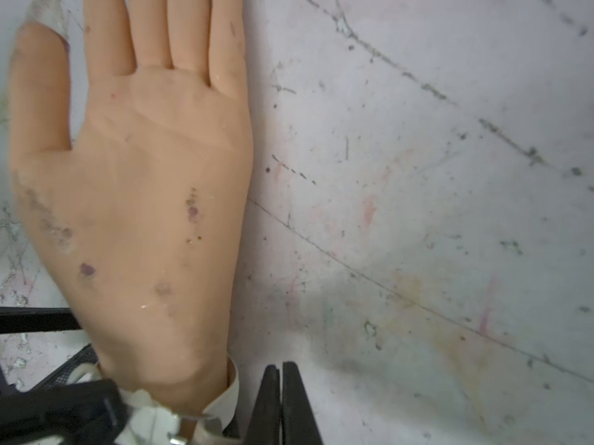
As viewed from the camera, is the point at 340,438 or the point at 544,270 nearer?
the point at 544,270

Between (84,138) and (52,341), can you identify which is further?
(52,341)

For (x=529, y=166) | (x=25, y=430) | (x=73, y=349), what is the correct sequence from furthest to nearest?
(x=73, y=349) > (x=529, y=166) > (x=25, y=430)

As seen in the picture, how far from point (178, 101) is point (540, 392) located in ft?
0.480

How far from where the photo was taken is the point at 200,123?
0.096 metres

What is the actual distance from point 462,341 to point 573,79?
0.078 meters

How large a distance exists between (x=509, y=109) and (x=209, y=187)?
96 millimetres

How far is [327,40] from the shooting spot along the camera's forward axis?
0.331 feet

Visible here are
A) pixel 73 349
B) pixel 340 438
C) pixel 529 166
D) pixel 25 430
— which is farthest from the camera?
pixel 73 349

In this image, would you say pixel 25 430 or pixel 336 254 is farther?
pixel 336 254

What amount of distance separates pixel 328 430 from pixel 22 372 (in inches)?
9.22

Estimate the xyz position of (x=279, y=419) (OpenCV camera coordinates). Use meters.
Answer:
(-0.005, 0.047, 0.070)

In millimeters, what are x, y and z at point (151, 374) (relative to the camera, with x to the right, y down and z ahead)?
(-51, 50, 93)

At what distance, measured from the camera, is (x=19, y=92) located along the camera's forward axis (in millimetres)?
87

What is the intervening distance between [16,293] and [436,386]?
0.268m

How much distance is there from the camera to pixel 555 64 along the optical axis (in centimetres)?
8.2

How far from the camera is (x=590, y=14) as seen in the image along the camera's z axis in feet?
0.260

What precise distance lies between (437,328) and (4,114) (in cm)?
27.7

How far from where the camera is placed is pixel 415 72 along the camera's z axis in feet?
0.306

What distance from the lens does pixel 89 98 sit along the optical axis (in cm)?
10.1

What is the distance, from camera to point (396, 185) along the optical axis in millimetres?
98

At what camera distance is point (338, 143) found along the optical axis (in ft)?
0.338

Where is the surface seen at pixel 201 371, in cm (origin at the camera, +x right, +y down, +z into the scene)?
(-3.5, 5.1, 9.8)
